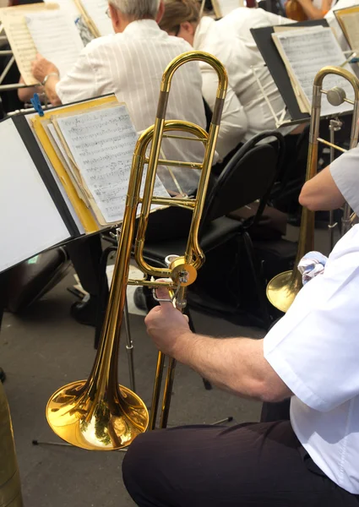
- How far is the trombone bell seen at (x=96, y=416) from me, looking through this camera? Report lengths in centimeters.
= 181.4
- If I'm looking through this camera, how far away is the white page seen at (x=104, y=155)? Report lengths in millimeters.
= 2005
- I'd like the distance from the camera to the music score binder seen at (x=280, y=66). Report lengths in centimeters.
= 259.8
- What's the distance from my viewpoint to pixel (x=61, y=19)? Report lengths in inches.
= 111.0
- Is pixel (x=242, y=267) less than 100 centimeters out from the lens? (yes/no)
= no
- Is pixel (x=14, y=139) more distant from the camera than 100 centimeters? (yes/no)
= yes
